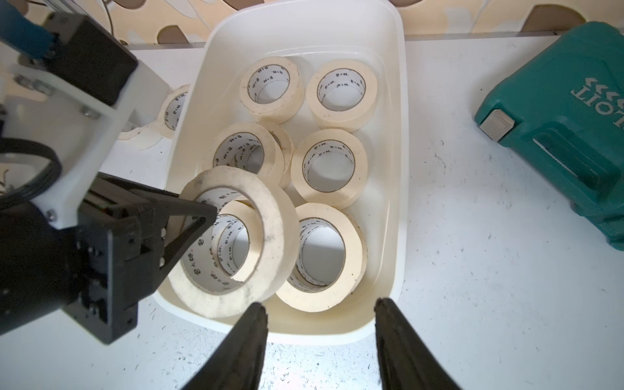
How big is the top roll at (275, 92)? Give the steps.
Actual size ≈ 12.3 cm
Opposite edges: (253, 64), (293, 115)
Size in pixels = √((293 − 253)² + (115 − 64)²) = 65 px
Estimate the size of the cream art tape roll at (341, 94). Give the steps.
Actual size ≈ 11.9 cm
Opposite edges: (306, 89), (376, 99)
Size in pixels = √((376 − 306)² + (99 − 89)²) = 71 px
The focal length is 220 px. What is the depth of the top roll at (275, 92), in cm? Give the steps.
Depth = focal length × actual size ÷ size in pixels = 220 × 12.3 ÷ 65 = 41.6 cm
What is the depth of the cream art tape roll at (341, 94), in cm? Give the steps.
Depth = focal length × actual size ÷ size in pixels = 220 × 11.9 ÷ 71 = 36.9 cm
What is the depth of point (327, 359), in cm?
29.3
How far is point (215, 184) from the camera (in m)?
0.205
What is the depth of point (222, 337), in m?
0.322
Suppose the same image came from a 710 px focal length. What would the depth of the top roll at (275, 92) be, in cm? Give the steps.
Depth = focal length × actual size ÷ size in pixels = 710 × 12.3 ÷ 65 = 134.4 cm
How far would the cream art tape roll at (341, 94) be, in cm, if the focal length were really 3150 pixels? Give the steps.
Depth = focal length × actual size ÷ size in pixels = 3150 × 11.9 ÷ 71 = 528.0 cm
